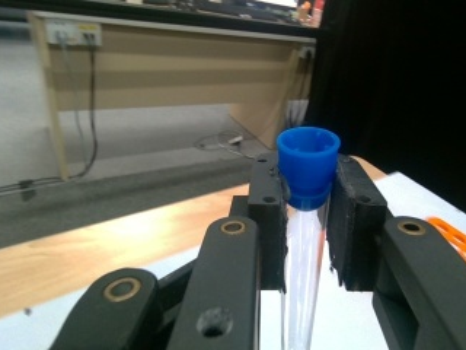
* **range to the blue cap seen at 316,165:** 9.2 cm.
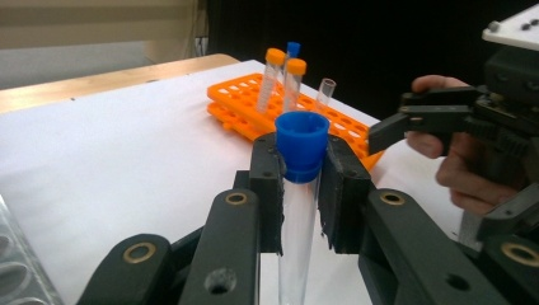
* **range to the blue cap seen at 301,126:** 10.5 cm.
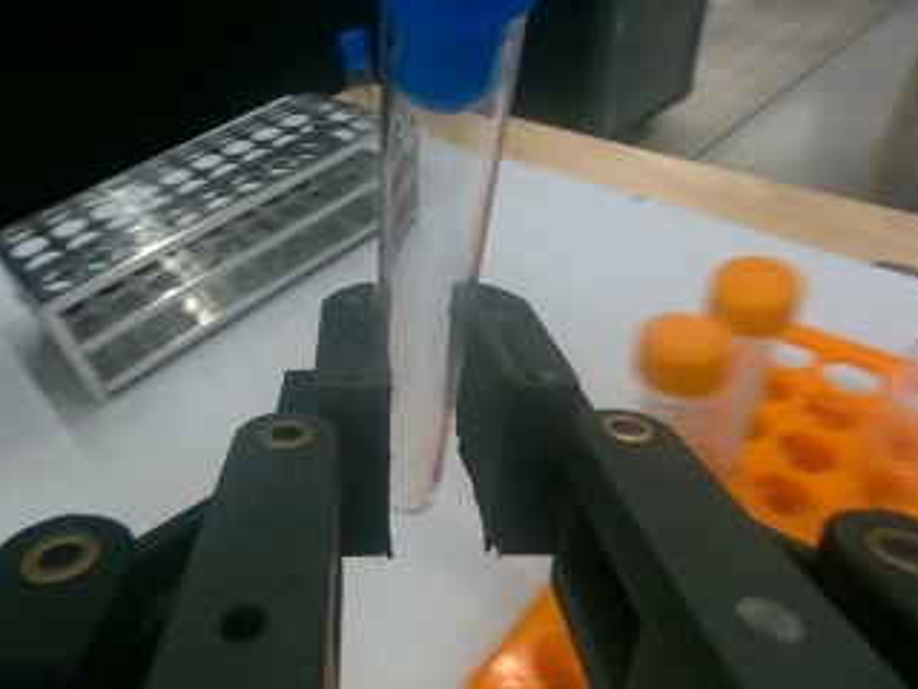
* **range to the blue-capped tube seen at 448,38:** 5.5 cm.
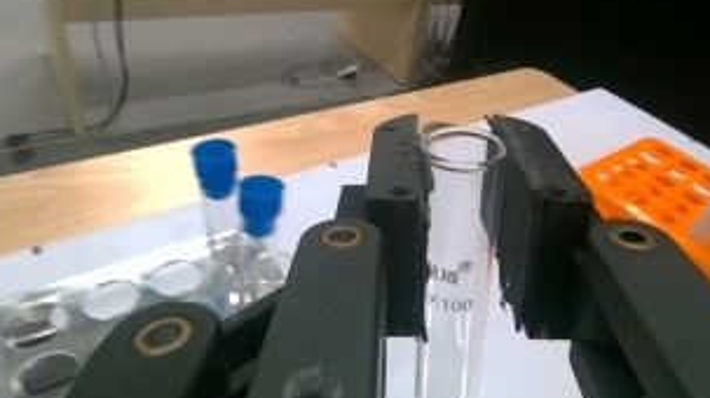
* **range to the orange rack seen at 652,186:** 38.0 cm.
